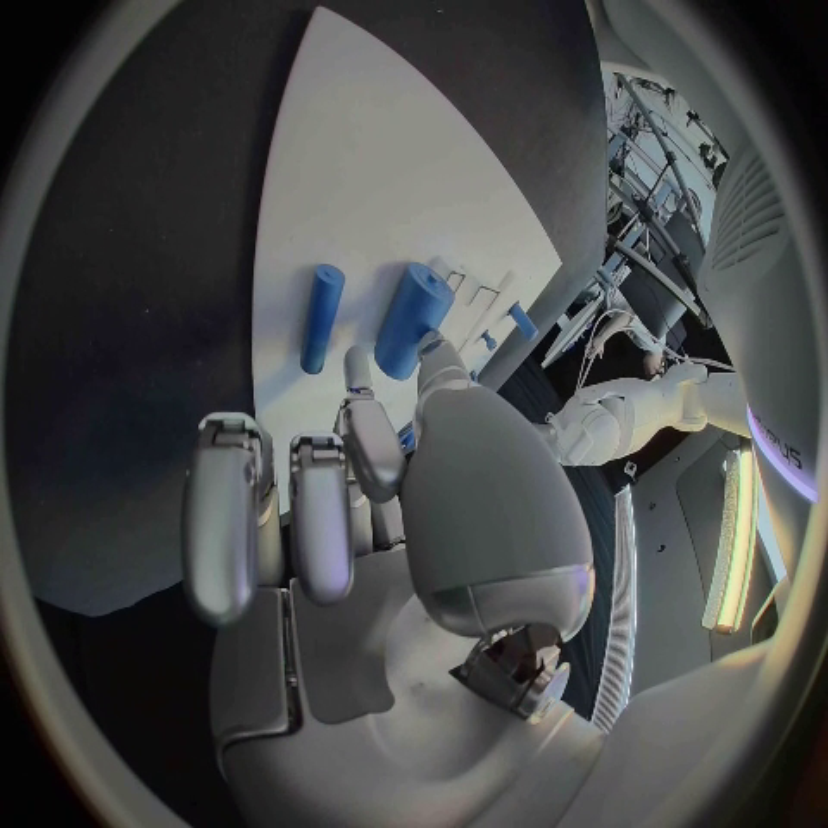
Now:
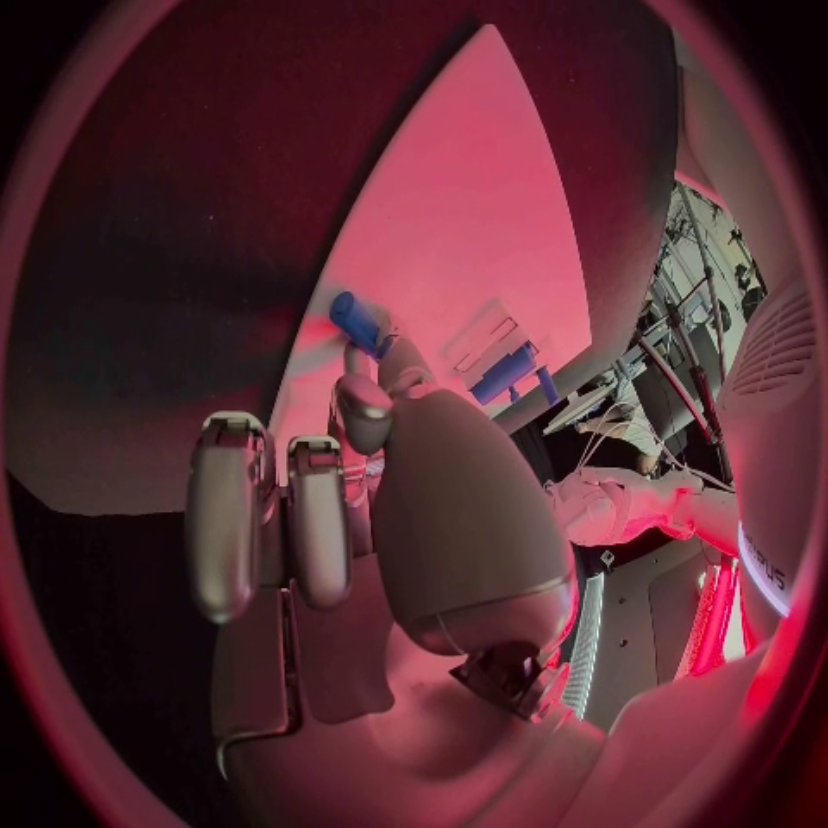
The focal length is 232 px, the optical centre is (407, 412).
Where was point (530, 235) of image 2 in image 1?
[450, 182]
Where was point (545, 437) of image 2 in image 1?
[545, 370]
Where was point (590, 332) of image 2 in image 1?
[557, 253]
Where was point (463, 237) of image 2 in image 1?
[375, 215]
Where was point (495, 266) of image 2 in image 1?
[423, 227]
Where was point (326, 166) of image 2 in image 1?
[223, 218]
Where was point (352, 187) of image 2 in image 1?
[252, 223]
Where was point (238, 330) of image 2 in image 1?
[201, 386]
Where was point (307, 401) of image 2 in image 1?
[284, 420]
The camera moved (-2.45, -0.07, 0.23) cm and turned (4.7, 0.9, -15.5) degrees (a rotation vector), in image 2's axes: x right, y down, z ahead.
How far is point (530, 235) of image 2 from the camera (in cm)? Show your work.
Match in image 1: (450, 182)
Lens distortion: too large to triangulate
Estimated depth ≈ 10.9 cm
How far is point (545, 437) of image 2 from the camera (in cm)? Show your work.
Match in image 1: (545, 370)
Lens distortion: too large to triangulate
Estimated depth ≈ 214.7 cm
